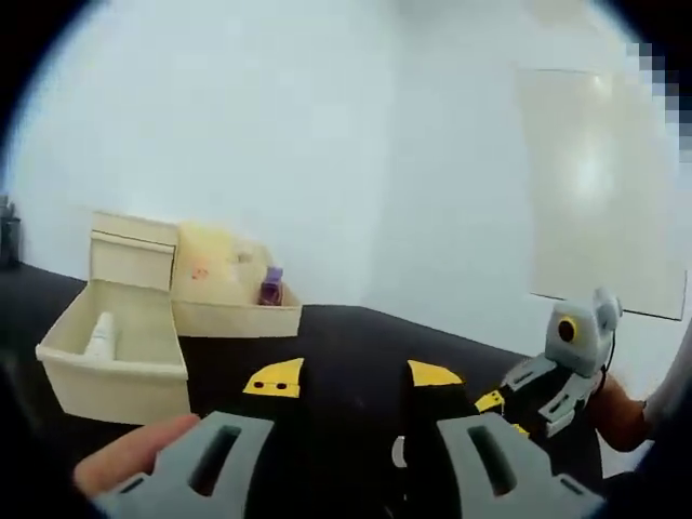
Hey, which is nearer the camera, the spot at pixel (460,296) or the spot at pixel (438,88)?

the spot at pixel (460,296)

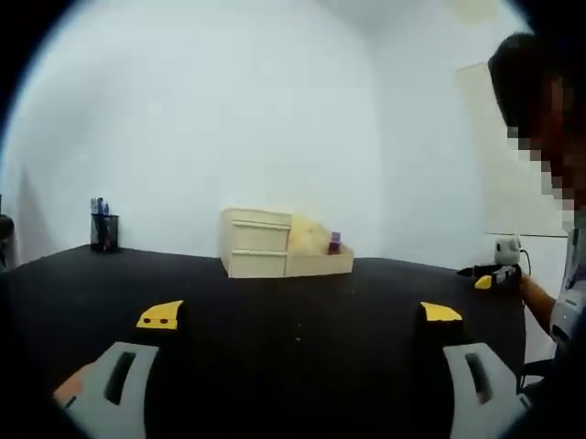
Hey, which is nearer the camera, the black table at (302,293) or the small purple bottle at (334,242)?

the black table

